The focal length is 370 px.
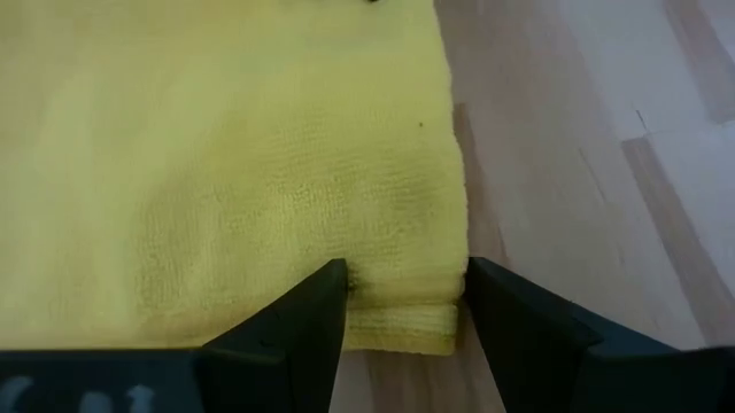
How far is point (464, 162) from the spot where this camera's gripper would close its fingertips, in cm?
3.9

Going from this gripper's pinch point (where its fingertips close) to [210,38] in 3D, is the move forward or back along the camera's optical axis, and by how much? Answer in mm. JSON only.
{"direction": "forward", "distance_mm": 26}

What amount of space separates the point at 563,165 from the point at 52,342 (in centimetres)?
16.4

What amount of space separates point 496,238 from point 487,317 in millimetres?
25

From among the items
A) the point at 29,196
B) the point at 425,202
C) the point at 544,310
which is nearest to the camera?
the point at 544,310

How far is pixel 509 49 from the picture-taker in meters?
0.122

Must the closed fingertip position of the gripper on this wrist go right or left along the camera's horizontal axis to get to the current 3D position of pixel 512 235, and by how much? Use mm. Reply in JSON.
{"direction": "right", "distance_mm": 30}

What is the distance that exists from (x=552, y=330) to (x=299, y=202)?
0.247 ft

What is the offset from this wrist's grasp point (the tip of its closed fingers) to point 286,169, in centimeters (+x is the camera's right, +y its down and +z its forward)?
(-3.6, -3.2, 0.5)

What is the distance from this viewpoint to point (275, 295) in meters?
0.106

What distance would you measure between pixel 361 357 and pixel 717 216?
4.17 inches

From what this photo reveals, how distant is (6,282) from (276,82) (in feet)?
0.361

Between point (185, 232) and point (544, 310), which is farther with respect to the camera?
point (185, 232)

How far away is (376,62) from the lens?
0.120m

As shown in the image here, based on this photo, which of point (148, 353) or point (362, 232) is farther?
point (362, 232)

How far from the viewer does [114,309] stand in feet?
0.367

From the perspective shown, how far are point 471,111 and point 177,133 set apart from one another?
97mm

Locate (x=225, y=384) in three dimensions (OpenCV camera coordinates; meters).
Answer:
(-0.015, 0.018, 0.039)

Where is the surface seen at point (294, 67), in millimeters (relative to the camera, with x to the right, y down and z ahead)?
(-25, -48, 123)

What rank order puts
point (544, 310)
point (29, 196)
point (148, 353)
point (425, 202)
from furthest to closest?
point (29, 196)
point (425, 202)
point (544, 310)
point (148, 353)

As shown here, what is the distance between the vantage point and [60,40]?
0.145 meters

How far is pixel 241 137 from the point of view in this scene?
4.70 inches

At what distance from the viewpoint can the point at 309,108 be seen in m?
0.116

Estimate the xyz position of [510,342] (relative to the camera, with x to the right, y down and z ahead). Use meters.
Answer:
(0.030, 0.028, 0.079)

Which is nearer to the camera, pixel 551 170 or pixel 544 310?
pixel 544 310

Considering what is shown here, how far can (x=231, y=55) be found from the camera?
13.1 centimetres

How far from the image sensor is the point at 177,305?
10.9 cm
